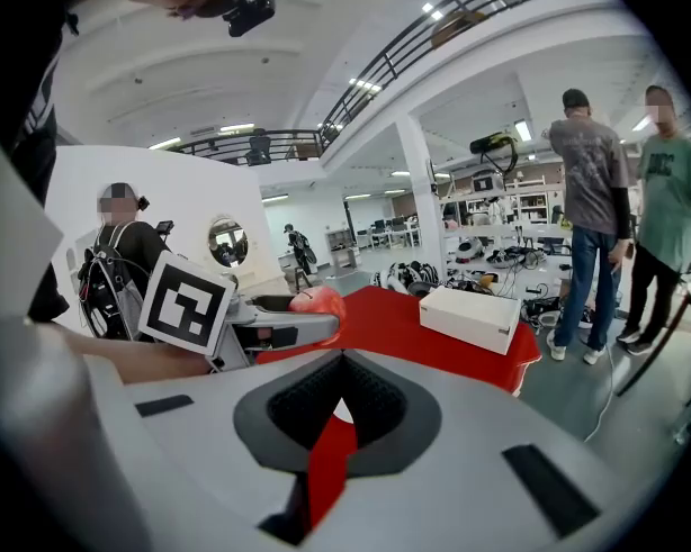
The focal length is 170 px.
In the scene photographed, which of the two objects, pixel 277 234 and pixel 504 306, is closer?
pixel 504 306

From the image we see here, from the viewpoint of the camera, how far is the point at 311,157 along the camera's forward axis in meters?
3.636

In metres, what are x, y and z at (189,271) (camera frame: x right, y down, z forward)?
(-0.117, -0.002, 0.102)

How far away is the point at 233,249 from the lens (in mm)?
1734

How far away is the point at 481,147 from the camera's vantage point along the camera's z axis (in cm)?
114.2

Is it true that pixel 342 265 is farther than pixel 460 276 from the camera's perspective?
Yes

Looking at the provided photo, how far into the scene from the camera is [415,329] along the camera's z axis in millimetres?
470

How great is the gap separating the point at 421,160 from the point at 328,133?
2913mm

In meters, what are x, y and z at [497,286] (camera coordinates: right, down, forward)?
(2.143, 0.163, 1.919)

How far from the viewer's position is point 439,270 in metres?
2.145

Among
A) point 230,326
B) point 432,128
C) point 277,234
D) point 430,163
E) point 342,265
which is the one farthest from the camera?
point 342,265

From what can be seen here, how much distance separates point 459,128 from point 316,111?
15.428ft

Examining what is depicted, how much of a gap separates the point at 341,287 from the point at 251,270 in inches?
72.95

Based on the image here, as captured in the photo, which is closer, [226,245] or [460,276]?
[226,245]

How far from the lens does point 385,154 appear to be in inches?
134.25

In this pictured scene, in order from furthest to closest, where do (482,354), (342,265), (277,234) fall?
(342,265) > (277,234) > (482,354)

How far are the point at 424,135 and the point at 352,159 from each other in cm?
155.6

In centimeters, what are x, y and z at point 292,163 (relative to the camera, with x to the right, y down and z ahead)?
(-116.7, -243.1, 317.9)

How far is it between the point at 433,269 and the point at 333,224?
12.270ft

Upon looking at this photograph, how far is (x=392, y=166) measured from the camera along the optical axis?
14.474 feet

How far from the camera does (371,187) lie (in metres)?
5.453

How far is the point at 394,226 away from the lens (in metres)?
5.951

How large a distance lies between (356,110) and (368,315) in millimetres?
3760
